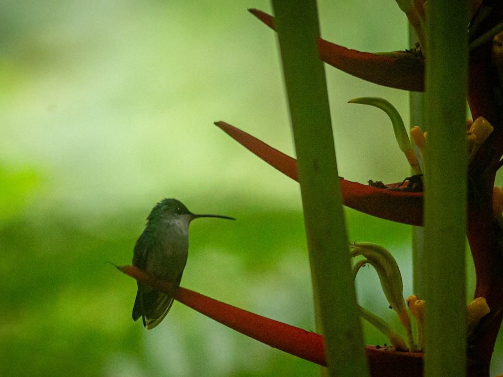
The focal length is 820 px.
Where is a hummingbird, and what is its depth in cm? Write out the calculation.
Pixel: (162, 256)
Edges: (144, 325), (176, 201)
Size in the image = √((176 - 144)² + (325 - 201)²) = 128 px
Actual size ≈ 8.4 cm
Depth = focal length · actual size / size in the image = 820 · 8.4 / 128 = 53.8 cm
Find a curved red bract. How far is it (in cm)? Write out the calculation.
Pixel: (348, 189)
Edges: (216, 125), (422, 219)
Size in the image = √((422 - 216)² + (219 - 125)²) = 226 px
Actual size ≈ 11.6 cm
Depth = focal length · actual size / size in the image = 820 · 11.6 / 226 = 42.1 cm
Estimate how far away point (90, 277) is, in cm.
62.6
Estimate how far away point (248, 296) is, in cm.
64.8
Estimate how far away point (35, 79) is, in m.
0.62
